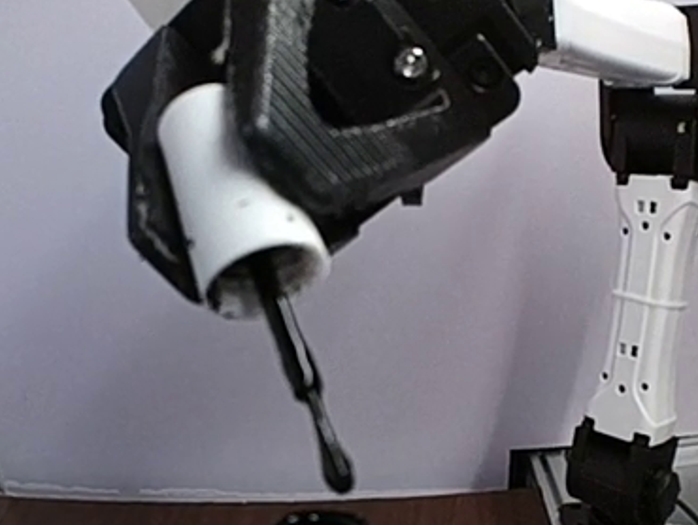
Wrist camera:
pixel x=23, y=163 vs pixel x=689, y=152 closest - pixel x=689, y=152
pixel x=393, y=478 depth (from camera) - 0.713 metres
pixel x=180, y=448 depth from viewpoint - 0.727 metres
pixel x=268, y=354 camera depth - 0.694 metres
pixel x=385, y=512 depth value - 0.628 metres
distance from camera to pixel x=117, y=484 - 0.746 metres
